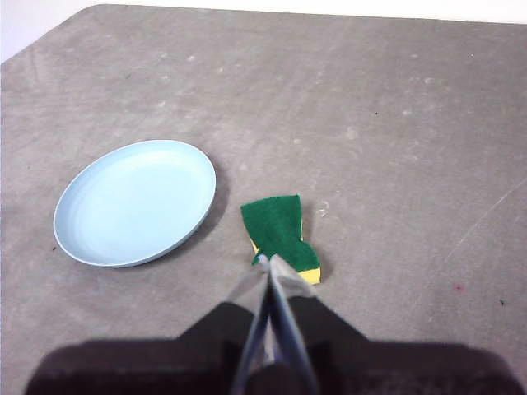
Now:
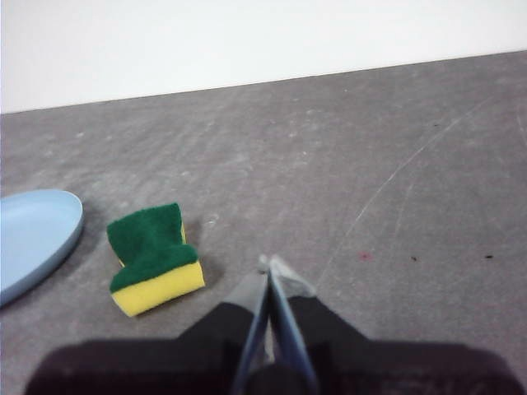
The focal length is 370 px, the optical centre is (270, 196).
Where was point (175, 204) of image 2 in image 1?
[297, 195]
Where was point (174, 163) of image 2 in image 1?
[285, 124]
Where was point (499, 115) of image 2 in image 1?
out of view
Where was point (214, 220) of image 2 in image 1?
[325, 209]
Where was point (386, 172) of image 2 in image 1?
[497, 192]
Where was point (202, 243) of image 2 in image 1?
[315, 233]
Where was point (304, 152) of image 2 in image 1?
[416, 142]
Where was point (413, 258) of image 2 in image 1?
[501, 302]
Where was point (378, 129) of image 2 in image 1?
[499, 128]
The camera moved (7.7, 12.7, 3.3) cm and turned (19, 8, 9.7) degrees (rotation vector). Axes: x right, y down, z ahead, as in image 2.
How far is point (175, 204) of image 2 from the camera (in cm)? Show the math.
Same point in image 1: (297, 195)
Lens distortion: small
Without the rotation = (297, 195) rotated by (-19, -8, -9.7) degrees = (255, 321)
Disparity in y = 321 - 204 = 117 px
Pixels from centre = 321 - 196 = 125 px
Depth = (focal length · move down - pixels from centre · move ahead) / disparity = (370 · 12.7 - 125 · 3.3) / 117 = (4699 - 412.5) / 117 = 4286.5 / 117 = 36.6 cm
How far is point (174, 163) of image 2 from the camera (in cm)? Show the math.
Same point in image 1: (285, 124)
Lens distortion: small
Without the rotation = (285, 124) rotated by (-19, -8, -9.7) degrees = (231, 250)
Disparity in y = 250 - 163 = 87 px
Pixels from centre = 250 - 196 = 54 px
Depth = (focal length · move down - pixels from centre · move ahead) / disparity = (370 · 12.7 - 54 · 3.3) / 87 = (4699 - 178.2) / 87 = 4520.8 / 87 = 52.0 cm
